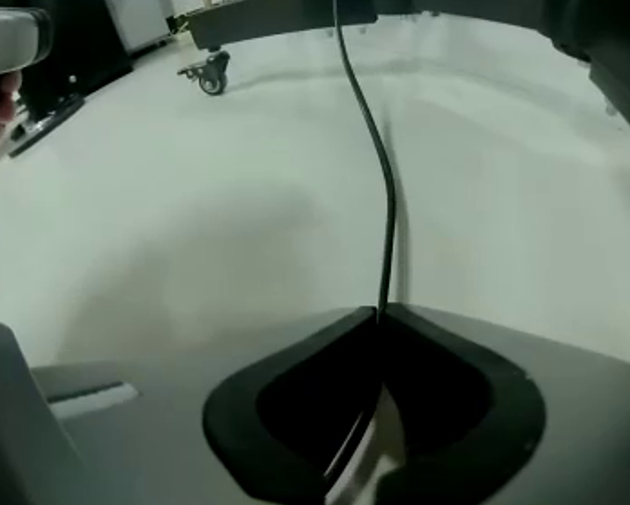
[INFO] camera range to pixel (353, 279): 14 centimetres
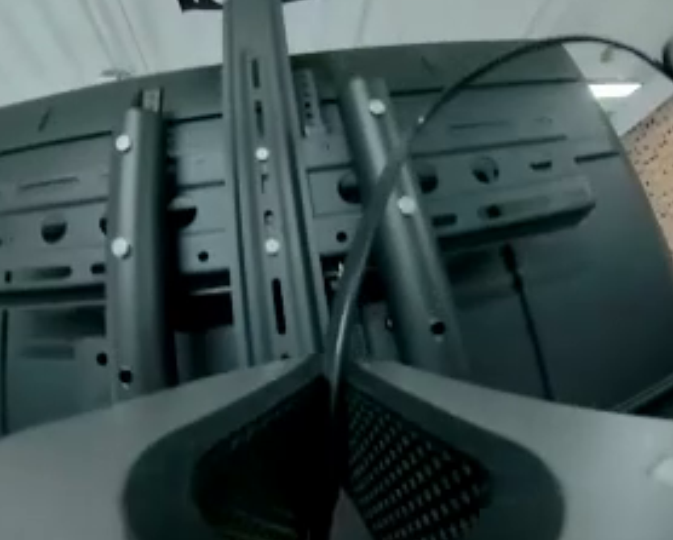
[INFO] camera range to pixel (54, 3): 117 centimetres
